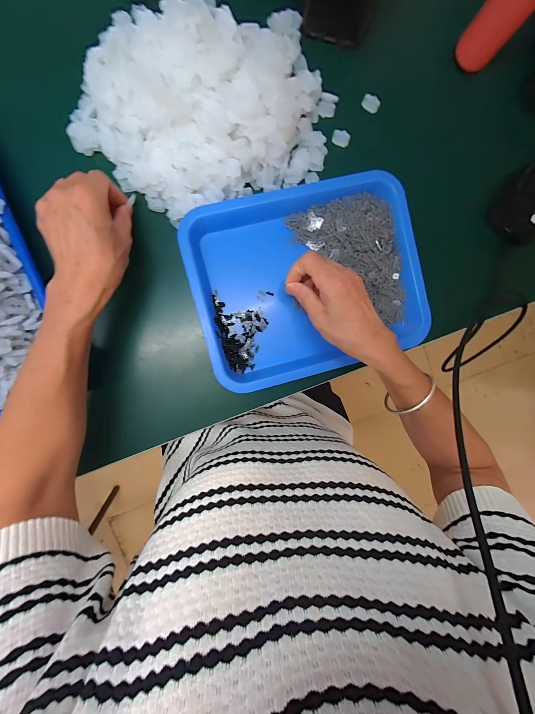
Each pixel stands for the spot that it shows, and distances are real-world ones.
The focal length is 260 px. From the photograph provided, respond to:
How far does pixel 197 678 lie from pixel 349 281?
293mm

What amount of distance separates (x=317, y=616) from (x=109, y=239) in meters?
0.34

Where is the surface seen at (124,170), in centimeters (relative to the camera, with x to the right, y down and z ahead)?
(-16.6, -21.7, 29.8)

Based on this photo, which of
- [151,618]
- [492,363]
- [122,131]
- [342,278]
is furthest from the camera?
[492,363]

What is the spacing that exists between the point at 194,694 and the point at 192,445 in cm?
27.7

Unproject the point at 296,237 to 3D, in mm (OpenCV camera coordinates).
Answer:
(38, -155, 332)

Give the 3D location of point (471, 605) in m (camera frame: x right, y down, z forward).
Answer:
(0.134, 0.163, 0.168)

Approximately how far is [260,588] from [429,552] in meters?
0.13

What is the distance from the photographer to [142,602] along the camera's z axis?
0.560ft

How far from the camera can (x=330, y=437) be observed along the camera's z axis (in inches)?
12.22

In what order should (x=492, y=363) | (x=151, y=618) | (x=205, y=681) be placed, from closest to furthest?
(x=205, y=681) < (x=151, y=618) < (x=492, y=363)

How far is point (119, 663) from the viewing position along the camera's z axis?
0.481ft

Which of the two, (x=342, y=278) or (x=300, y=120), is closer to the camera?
(x=342, y=278)

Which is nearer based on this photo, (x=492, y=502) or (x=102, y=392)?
(x=492, y=502)

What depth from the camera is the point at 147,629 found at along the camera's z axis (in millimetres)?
158

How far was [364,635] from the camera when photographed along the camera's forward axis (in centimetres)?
14.9

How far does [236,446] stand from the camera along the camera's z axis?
0.927ft

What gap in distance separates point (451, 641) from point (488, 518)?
0.13 m

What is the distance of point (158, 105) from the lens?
0.833 feet

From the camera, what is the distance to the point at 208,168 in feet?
0.94

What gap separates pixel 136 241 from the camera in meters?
0.33

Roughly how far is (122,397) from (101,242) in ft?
0.62
